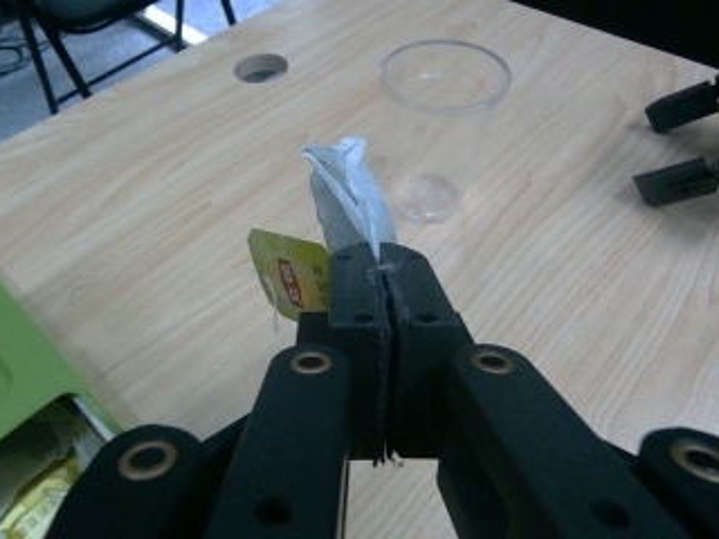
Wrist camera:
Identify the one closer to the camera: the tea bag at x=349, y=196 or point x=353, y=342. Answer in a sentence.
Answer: Between point x=353, y=342 and the tea bag at x=349, y=196, the nearer to the camera turns out to be point x=353, y=342.
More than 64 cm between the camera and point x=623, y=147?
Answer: No
